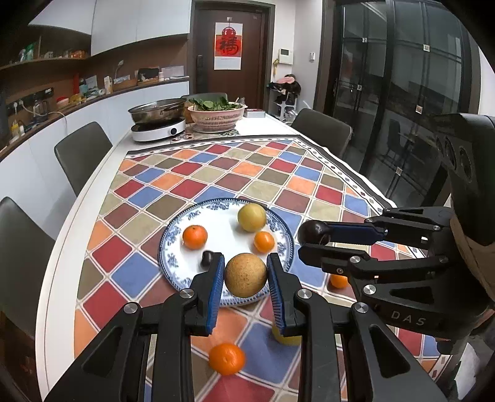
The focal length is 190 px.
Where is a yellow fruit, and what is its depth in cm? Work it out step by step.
Location: (251, 217)
Endpoints: (237, 218), (266, 218)
Size in pixels = 266 - 237 = 29 px
Real size ≈ 4.8 cm
Distance = focal length · real size / size in pixels = 190 · 4.8 / 29 = 31.4 cm
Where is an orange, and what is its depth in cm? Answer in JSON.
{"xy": [227, 358], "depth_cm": 15.0}
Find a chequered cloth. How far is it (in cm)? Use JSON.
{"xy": [216, 173], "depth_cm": 48.5}
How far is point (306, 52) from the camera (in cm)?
147.6
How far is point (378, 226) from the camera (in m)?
0.130
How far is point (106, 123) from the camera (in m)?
1.329
